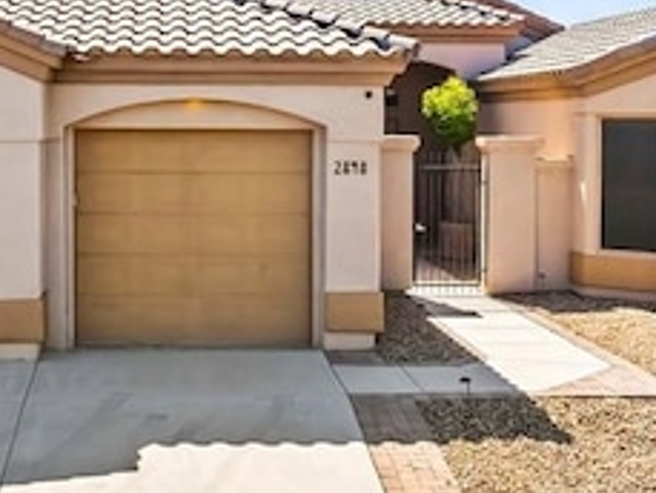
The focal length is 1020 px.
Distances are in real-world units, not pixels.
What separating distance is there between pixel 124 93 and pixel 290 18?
2586 millimetres

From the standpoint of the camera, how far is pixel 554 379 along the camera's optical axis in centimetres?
1116

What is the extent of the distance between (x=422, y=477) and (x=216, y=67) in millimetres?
5499

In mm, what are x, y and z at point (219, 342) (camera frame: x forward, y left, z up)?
(12007, 1301, -1125)

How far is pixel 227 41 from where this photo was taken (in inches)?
461

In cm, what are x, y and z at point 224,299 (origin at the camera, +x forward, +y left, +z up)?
(1201, 123, -62)

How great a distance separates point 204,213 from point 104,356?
203 centimetres

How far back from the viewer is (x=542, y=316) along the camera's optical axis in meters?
15.0

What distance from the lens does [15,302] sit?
10935mm

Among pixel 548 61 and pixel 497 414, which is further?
pixel 548 61

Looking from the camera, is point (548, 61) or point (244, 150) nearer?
point (244, 150)

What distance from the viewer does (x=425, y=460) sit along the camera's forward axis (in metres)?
8.51

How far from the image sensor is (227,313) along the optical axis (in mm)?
12039

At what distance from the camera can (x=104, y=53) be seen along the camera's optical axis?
11.2m

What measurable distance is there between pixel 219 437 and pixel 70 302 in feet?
12.1

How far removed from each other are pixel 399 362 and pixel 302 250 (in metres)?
1.73

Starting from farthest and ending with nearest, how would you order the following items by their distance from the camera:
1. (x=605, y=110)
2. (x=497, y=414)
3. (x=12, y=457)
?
1. (x=605, y=110)
2. (x=497, y=414)
3. (x=12, y=457)

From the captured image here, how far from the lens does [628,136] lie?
1666 centimetres

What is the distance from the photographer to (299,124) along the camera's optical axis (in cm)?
1194

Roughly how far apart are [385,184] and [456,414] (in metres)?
6.85

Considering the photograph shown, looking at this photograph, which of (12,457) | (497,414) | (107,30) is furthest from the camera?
(107,30)

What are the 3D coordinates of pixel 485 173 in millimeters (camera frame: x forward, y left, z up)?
(16748, -2466, 1180)
